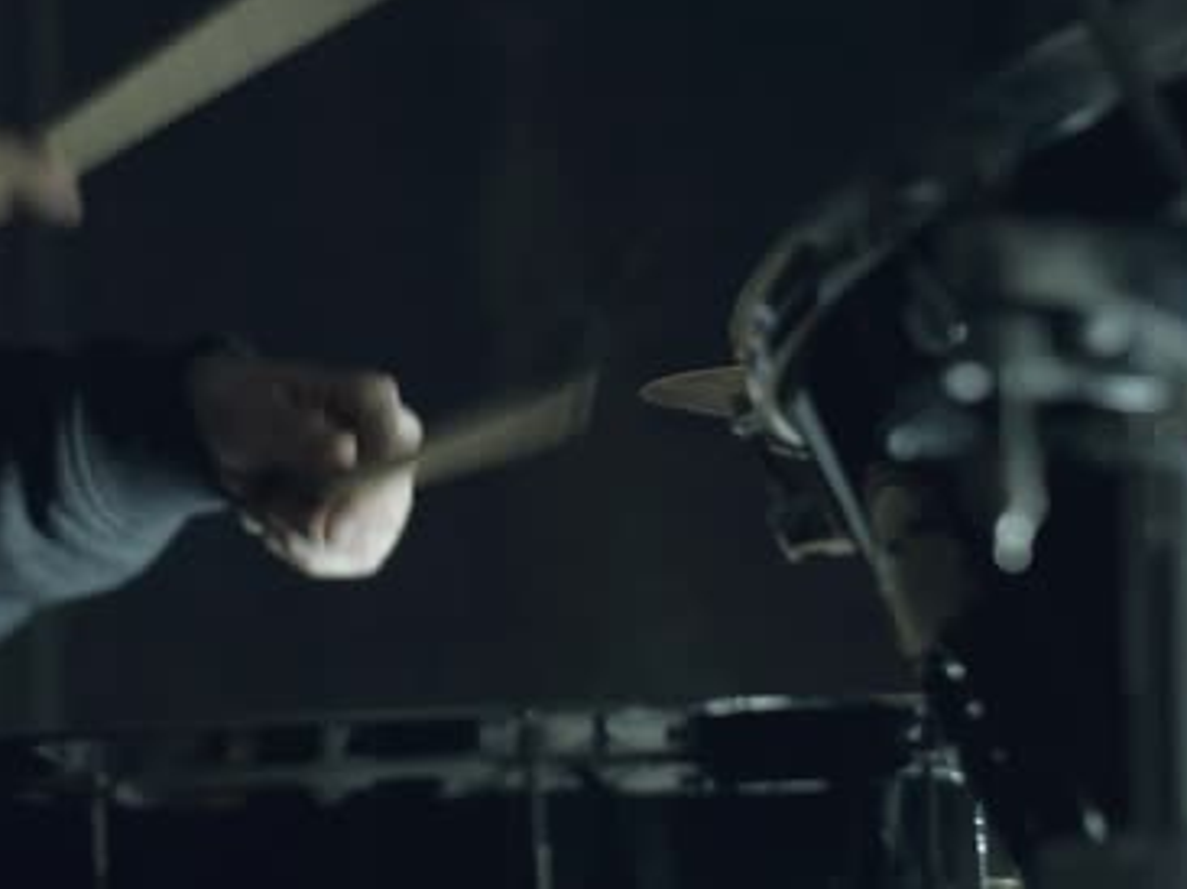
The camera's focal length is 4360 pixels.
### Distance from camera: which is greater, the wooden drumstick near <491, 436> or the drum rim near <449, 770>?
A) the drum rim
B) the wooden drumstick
B)

